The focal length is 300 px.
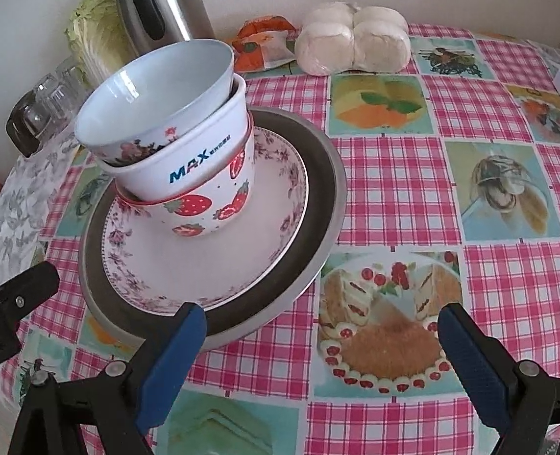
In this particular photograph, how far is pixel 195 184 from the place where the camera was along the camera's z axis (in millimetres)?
175

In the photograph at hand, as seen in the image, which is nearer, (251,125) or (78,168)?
(251,125)

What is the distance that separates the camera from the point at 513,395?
5.1 centimetres

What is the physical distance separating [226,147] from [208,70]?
0.060 meters

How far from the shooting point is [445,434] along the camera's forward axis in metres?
0.150

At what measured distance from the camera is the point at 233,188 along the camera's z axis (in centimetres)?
19.4

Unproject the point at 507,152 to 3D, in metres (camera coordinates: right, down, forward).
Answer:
(0.235, -0.079, 0.241)

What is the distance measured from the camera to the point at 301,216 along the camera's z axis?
192 mm

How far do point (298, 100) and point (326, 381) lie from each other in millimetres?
300

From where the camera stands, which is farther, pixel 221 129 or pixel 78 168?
pixel 78 168

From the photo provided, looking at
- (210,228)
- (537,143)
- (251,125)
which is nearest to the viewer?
(251,125)

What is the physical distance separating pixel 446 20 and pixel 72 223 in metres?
0.699

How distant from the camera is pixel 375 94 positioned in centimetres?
31.5

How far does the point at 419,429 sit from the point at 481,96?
1.197ft

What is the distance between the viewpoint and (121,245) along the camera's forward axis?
233mm

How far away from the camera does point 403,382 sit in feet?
0.585

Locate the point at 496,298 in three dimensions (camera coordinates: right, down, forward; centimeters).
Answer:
(16.7, 5.7, 18.6)

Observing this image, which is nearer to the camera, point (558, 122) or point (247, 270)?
point (247, 270)

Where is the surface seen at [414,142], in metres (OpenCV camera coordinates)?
(0.134, -0.086, 0.273)

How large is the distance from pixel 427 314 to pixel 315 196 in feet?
0.399

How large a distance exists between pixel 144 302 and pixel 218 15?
1.758 feet

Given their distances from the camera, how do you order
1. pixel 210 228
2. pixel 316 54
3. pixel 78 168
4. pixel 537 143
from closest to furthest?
pixel 210 228 → pixel 537 143 → pixel 316 54 → pixel 78 168

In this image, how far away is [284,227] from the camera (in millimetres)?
215
